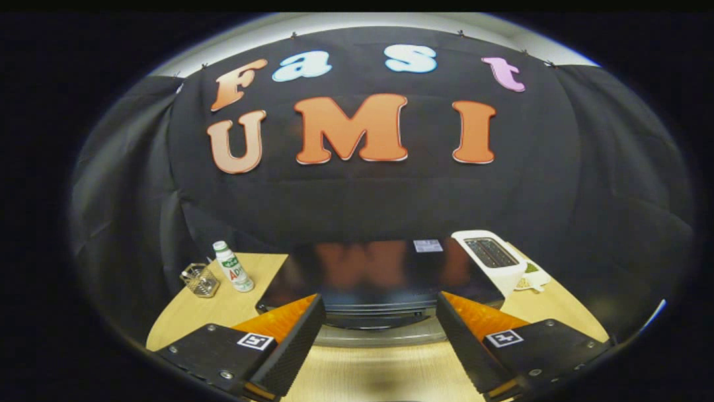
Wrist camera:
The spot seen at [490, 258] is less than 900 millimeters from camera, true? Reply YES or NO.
YES.
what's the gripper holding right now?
the gripper isn't holding anything.
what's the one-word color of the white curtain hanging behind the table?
black
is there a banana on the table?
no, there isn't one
